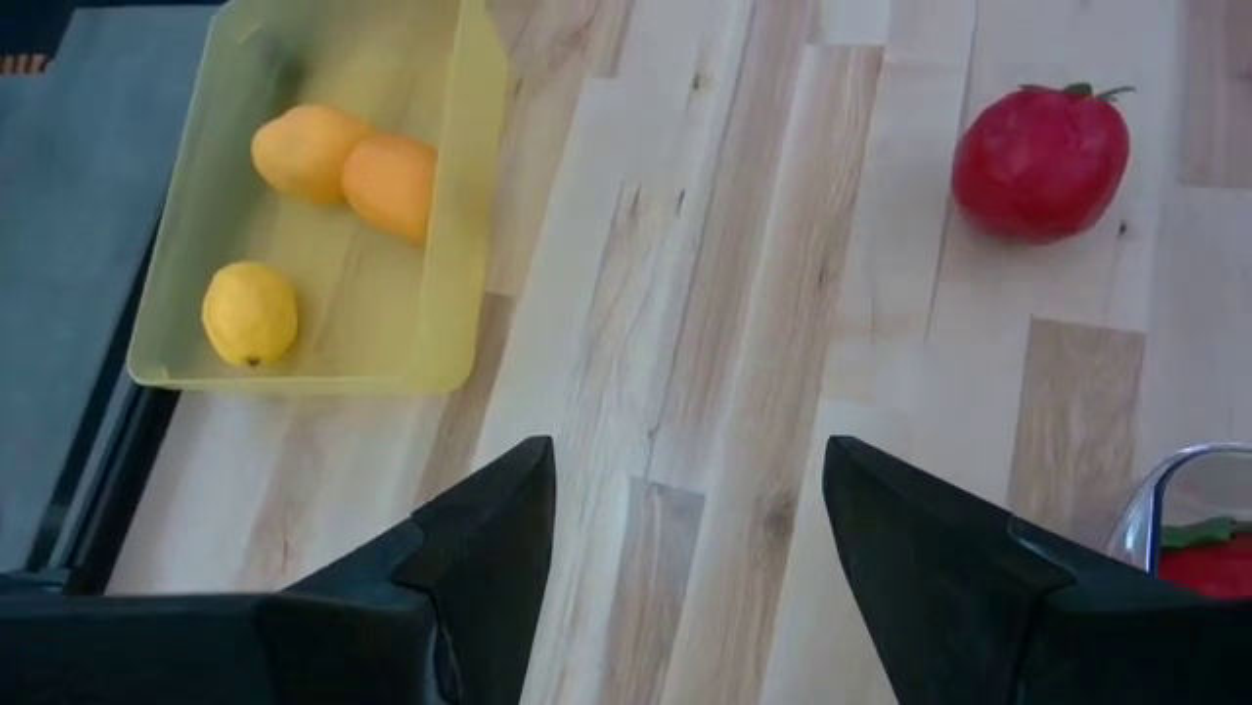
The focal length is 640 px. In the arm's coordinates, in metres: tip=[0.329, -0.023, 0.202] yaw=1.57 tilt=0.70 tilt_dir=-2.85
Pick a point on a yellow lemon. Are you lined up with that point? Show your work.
Yellow lemon: pixel (249, 314)
Going straight down, the gripper lands at: (758, 530)
Gap right in the image ≈ -0.286 m
Gap up in the image ≈ 0.125 m
Image right, in the arm's axes = (cos(yaw), sin(yaw)) = (cos(1.57), sin(1.57)) = (0.001, 1.000)
Image up, in the arm's axes = (-sin(yaw), cos(yaw)) = (-1.000, 0.001)
Move = gap right × image right + gap up × image up = -0.286 × (0.001, 1.000) + 0.125 × (-1.000, 0.001) = (-0.125, -0.286) m
Goal = tip + move = (0.329, -0.023) + (-0.125, -0.286) = (0.204, -0.309) m
Distance to move = √((-0.125)² + (-0.286)²) = 0.312 m
Lined up (within 0.02 m)? 0.312 ≥ 0.02, so no
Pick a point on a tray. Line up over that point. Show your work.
Tray: pixel (398, 59)
Going straight down, the gripper lands at: (758, 530)
Gap right in the image ≈ -0.227 m
Gap up in the image ≈ 0.320 m
Image right, in the arm's axes = (cos(yaw), sin(yaw)) = (cos(1.57), sin(1.57)) = (0.001, 1.000)
Image up, in the arm's axes = (-sin(yaw), cos(yaw)) = (-1.000, 0.001)
Move = gap right × image right + gap up × image up = -0.227 × (0.001, 1.000) + 0.320 × (-1.000, 0.001) = (-0.320, -0.227) m
Goal = tip + move = (0.329, -0.023) + (-0.320, -0.227) = (0.009, -0.250) m
Distance to move = √((-0.320)² + (-0.227)²) = 0.392 m
Lined up already (within 0.02 m)? 0.392 ≥ 0.02, so no
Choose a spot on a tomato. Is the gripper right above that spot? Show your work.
Tomato: pixel (1045, 143)
Going straight down, the gripper lands at: (758, 530)
Gap right in the image ≈ 0.127 m
Gap up in the image ≈ 0.144 m
Image right, in the arm's axes = (cos(yaw), sin(yaw)) = (cos(1.57), sin(1.57)) = (0.001, 1.000)
Image up, in the arm's axes = (-sin(yaw), cos(yaw)) = (-1.000, 0.001)
Move = gap right × image right + gap up × image up = 0.127 × (0.001, 1.000) + 0.144 × (-1.000, 0.001) = (-0.144, 0.127) m
Goal = tip + move = (0.329, -0.023) + (-0.144, 0.127) = (0.185, 0.104) m
Distance to move = √((-0.144)² + 0.127²) = 0.192 m
Lined up (within 0.02 m)? 0.192 ≥ 0.02, so no
